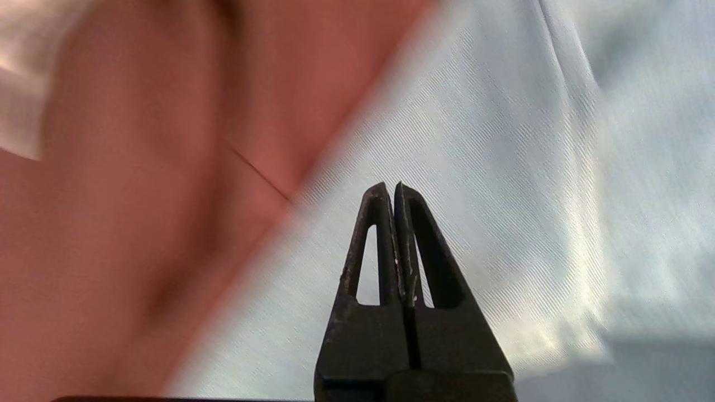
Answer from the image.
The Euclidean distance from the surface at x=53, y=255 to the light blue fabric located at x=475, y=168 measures 187 mm.
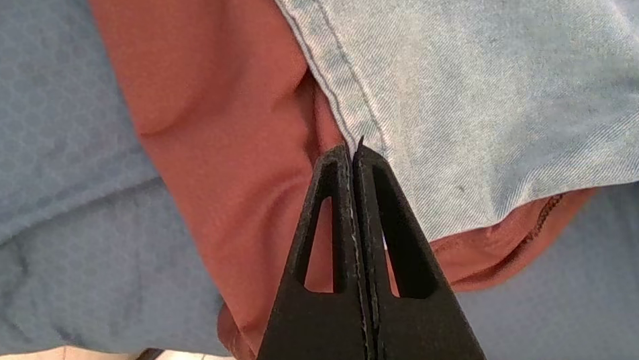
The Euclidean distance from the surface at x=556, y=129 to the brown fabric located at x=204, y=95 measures 162 mm.
